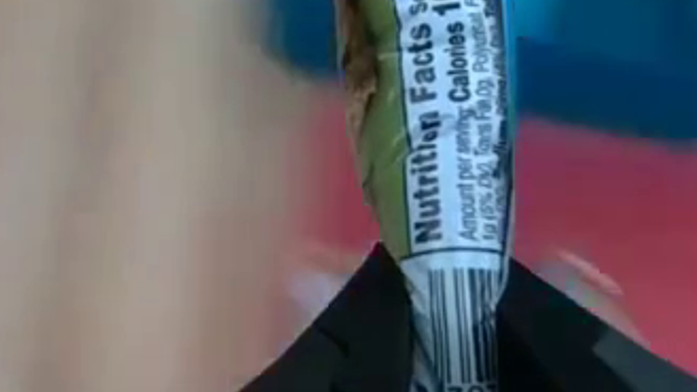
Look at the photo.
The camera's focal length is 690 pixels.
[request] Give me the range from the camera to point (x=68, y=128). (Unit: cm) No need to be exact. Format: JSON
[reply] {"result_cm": 21}
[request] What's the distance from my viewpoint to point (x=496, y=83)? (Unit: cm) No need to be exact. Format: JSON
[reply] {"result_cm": 8}
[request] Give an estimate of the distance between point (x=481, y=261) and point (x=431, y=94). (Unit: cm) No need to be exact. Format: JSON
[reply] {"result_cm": 2}
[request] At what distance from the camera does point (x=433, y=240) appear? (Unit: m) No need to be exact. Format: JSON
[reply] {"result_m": 0.08}
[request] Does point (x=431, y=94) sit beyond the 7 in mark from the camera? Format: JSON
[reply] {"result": false}
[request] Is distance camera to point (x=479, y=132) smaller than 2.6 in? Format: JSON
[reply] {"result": false}
